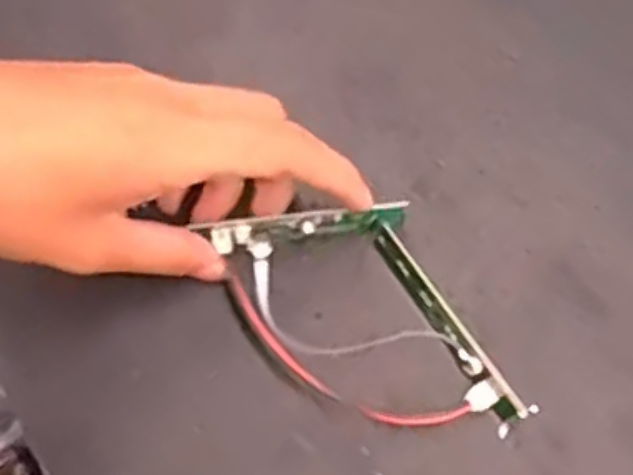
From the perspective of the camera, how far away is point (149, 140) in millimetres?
300

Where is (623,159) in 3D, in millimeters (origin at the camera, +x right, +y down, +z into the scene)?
(120, -31, 373)

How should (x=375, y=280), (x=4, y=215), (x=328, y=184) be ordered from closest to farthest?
(x=4, y=215) → (x=328, y=184) → (x=375, y=280)

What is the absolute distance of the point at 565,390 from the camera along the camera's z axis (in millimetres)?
349

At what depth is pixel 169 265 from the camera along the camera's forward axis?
0.338m

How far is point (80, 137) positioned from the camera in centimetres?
29.1

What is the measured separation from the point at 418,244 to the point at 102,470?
14.6 cm

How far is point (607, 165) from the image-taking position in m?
0.372

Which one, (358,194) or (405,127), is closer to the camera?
(358,194)

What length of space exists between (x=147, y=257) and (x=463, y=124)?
140 millimetres

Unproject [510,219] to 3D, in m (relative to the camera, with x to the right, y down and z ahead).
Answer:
(0.075, -0.007, 0.371)

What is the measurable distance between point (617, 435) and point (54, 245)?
0.209 m

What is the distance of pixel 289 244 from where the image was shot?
368 mm

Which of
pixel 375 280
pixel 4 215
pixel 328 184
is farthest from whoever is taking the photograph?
pixel 375 280

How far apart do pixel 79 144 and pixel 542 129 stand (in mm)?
186

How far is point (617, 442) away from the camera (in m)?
0.344

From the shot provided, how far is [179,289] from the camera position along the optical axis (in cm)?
35.8

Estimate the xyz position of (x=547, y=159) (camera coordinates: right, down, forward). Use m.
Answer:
(0.091, -0.031, 0.375)

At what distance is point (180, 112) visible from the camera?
0.308 meters

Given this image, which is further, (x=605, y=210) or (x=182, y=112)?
(x=605, y=210)

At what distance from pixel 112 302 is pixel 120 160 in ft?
0.252

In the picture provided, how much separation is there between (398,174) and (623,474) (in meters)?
0.138

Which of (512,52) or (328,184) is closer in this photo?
(328,184)
